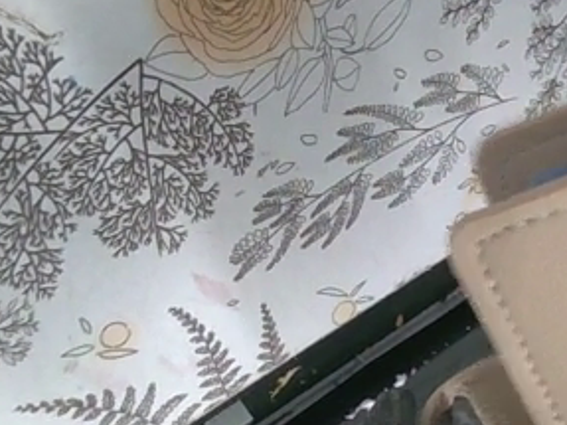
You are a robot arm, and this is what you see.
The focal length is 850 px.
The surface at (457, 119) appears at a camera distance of 10.4 in.
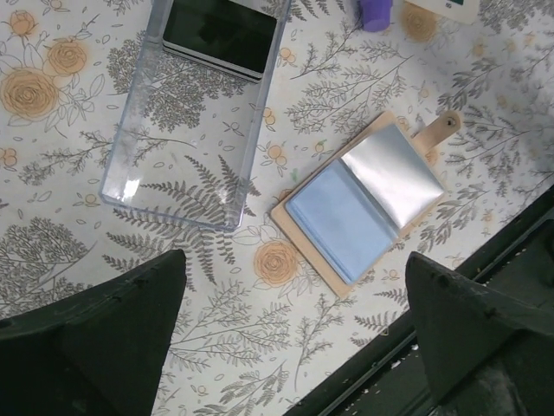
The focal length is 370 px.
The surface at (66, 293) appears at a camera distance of 11.5 in.
